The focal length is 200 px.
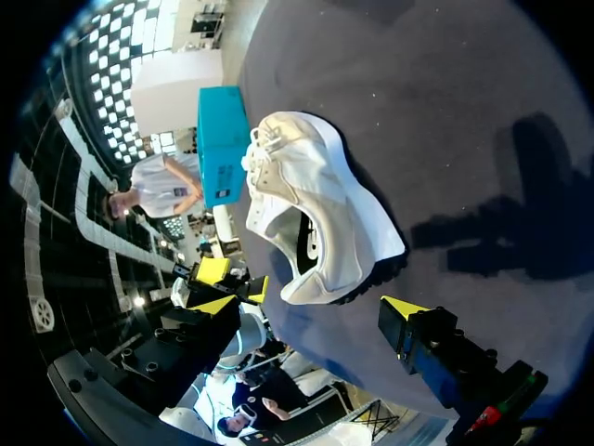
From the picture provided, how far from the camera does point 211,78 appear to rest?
3690 millimetres

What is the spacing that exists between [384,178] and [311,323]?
388mm

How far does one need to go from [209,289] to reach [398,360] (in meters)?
0.280

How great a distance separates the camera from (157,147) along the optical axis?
476.4cm

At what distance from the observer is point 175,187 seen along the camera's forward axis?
107.1 centimetres

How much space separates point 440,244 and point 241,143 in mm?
494

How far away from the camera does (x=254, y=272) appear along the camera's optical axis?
0.835 meters

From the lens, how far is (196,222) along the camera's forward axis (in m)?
6.632

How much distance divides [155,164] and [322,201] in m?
1.341

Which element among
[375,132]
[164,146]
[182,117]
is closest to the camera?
[375,132]

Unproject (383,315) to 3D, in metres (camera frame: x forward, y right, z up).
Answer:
(0.100, 0.043, -0.051)

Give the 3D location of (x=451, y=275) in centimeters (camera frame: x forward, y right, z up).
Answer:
(14.1, 13.0, -4.3)

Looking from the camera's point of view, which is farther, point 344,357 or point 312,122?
point 344,357

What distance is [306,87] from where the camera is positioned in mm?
243

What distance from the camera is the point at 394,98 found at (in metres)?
0.143

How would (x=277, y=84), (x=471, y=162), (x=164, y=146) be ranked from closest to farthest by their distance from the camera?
1. (x=471, y=162)
2. (x=277, y=84)
3. (x=164, y=146)

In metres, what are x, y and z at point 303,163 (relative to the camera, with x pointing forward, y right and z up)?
(0.190, -0.006, 0.065)

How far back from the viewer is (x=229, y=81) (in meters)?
3.478

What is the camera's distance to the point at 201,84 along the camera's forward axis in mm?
3697

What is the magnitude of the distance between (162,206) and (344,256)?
1415 mm

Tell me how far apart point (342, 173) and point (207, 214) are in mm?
7724

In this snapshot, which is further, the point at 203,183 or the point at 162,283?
the point at 162,283
